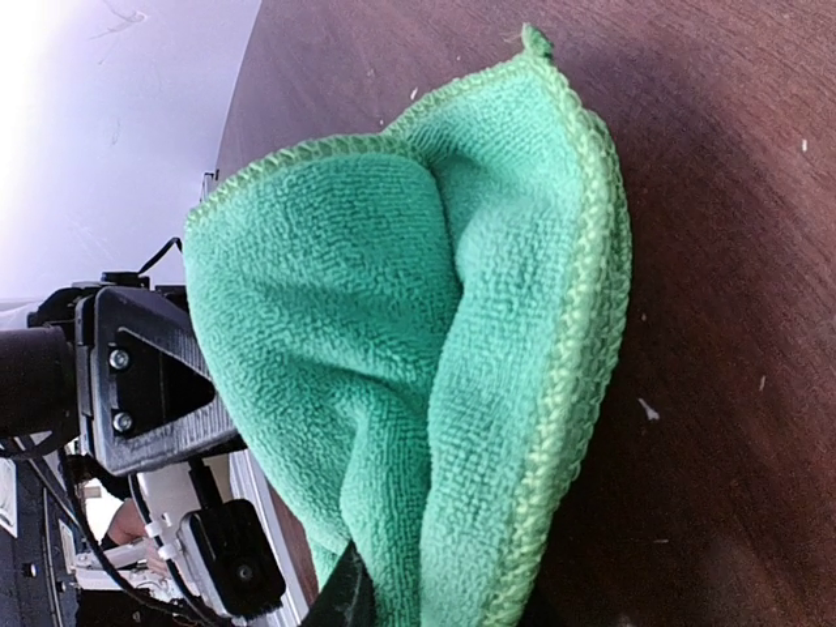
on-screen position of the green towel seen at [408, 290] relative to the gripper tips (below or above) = above
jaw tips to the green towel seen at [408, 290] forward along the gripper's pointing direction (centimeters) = 2.0
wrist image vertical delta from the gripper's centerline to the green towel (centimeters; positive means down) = -5.5
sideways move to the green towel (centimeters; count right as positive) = -0.5
